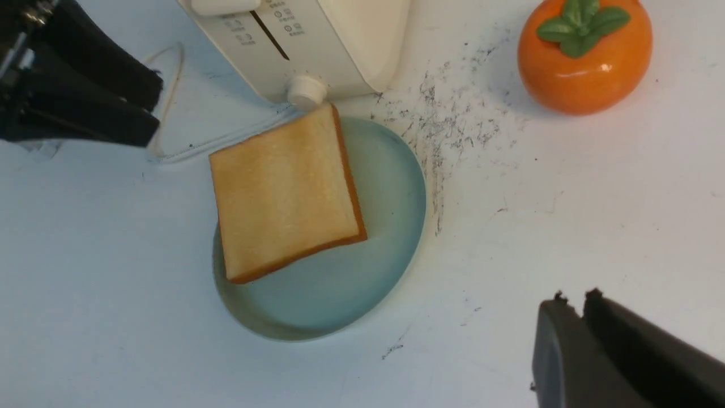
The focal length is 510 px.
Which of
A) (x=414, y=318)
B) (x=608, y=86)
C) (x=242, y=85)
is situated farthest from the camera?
(x=242, y=85)

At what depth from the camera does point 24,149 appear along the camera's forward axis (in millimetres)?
676

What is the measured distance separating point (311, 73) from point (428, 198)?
0.469 feet

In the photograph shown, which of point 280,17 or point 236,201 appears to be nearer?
point 280,17

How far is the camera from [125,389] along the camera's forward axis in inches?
17.12

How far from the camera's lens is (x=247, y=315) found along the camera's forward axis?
0.401 m

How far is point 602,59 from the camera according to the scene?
0.312 metres

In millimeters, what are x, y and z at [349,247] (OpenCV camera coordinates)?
(-19, 27, 396)

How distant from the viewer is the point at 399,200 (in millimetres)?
393

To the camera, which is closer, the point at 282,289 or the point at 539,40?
the point at 539,40

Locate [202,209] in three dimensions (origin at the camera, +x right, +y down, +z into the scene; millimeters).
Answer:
(-161, -3, 485)

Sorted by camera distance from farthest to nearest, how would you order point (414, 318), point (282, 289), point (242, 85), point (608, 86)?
1. point (242, 85)
2. point (282, 289)
3. point (414, 318)
4. point (608, 86)

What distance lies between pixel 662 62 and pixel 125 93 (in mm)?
367

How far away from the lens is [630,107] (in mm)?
350

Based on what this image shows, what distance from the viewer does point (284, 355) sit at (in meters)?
0.384

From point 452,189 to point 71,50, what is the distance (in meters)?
0.268

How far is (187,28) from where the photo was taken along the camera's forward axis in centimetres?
63.1

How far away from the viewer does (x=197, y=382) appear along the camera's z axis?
40.7 centimetres

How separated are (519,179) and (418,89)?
0.418 feet

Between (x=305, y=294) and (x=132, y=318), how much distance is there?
18.1cm

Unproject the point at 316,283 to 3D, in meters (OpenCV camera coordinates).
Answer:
(-0.044, 0.054, 0.396)

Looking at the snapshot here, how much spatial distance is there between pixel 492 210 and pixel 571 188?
5.4 centimetres
